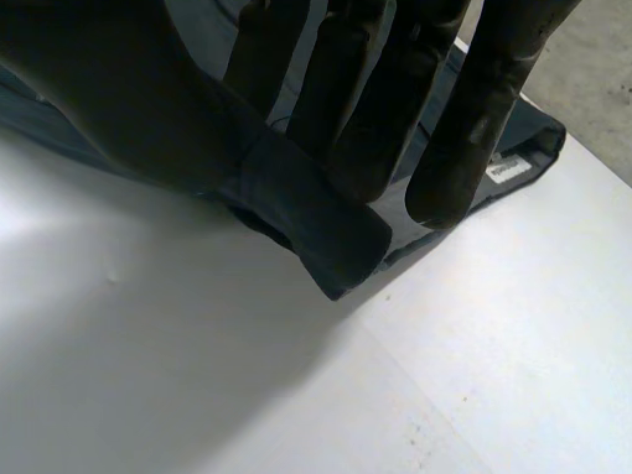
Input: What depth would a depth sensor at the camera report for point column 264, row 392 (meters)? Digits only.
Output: 0.152
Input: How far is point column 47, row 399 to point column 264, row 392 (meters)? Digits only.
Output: 0.061
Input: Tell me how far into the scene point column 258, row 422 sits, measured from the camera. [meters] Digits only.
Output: 0.145
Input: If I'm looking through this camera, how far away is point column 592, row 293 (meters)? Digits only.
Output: 0.330
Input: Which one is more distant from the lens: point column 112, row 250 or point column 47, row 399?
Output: point column 112, row 250
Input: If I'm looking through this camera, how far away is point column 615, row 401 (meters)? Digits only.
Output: 0.261
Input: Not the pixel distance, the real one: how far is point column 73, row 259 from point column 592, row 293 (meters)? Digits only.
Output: 0.316
